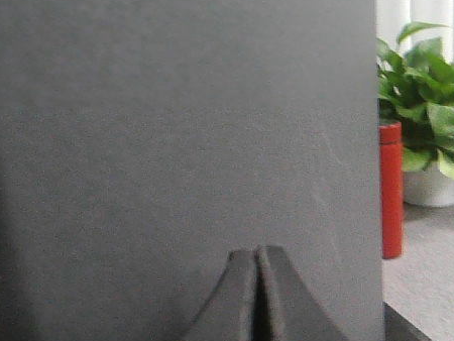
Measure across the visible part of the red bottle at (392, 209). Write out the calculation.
Actual size ≈ 23.5 cm
Edge pixels: (390, 123), (394, 257)
Apparent size = sqrt((394 - 390)^2 + (257 - 123)^2) = 134 px
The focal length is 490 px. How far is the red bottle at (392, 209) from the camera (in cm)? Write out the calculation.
Depth = focal length * actual size / apparent size = 490 * 23.5 / 134 = 85.9 cm
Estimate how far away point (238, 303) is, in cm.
8.7
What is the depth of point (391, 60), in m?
1.065
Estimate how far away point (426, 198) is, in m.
1.061
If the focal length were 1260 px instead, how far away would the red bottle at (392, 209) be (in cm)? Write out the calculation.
Depth = focal length * actual size / apparent size = 1260 * 23.5 / 134 = 221.0 cm
